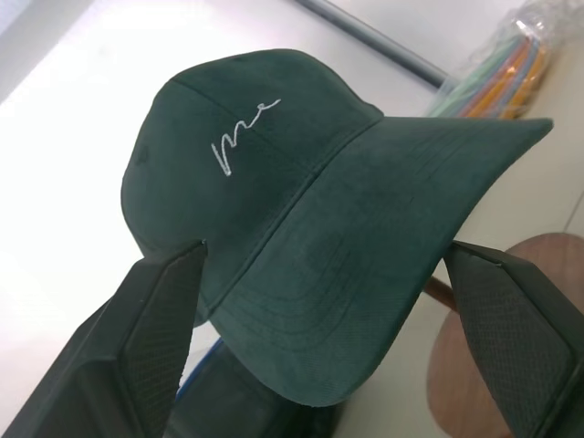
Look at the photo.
[request] The spot at pixel (x=401, y=214) and the spot at pixel (x=142, y=365): distance (centimetres)? Format: JSON
[reply] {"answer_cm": 9.2}
[request] Taking depth into account, what's the distance between the spot at pixel (x=216, y=130) and the spot at pixel (x=362, y=359) (centimetres)? Format: JSON
[reply] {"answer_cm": 14.6}
[request] How far is the spot at pixel (x=213, y=99) from where the picture was taken (centimetres)? Format: JSON
[reply] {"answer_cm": 20.8}
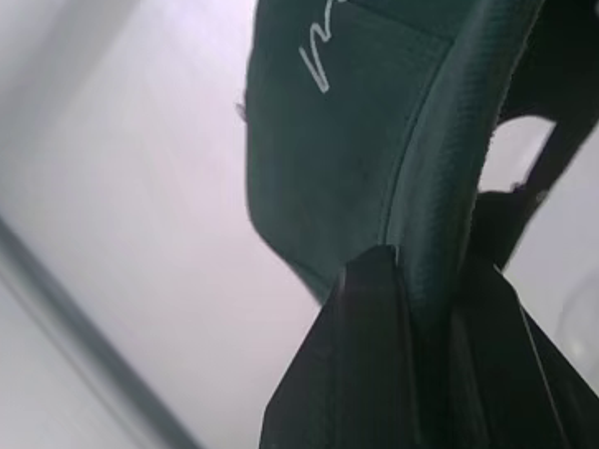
[request] The spot at pixel (x=117, y=96) and the spot at pixel (x=377, y=261): distance (centimetres)? Format: JSON
[reply] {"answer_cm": 79.3}
[request] Taking depth into account, what's the distance between the spot at pixel (x=462, y=89) and the spot at pixel (x=449, y=259) (centimetres)? Format: JSON
[reply] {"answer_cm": 2.2}
[request] How far is the spot at pixel (x=522, y=416) from where the picture was taken (centimetres)? Format: JSON
[reply] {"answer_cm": 6.4}
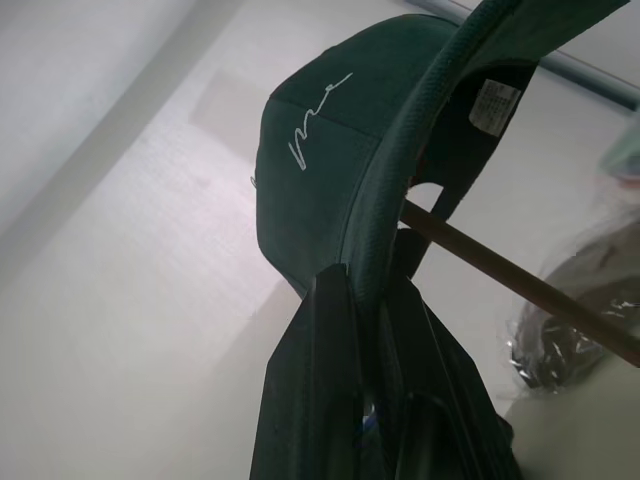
[request] The spot at pixel (x=217, y=268) and the spot at pixel (x=576, y=375): distance (centimetres)? Format: JSON
[reply] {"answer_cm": 54.5}
[request] Taking depth into account, what's the distance between the spot at pixel (x=229, y=287) and the spot at pixel (x=438, y=23) (centimetres)? Format: JSON
[reply] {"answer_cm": 59.4}
[request] How far is the spot at pixel (x=438, y=23) from where the picture was taken (centimetres)? Format: JSON
[reply] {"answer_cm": 15.9}
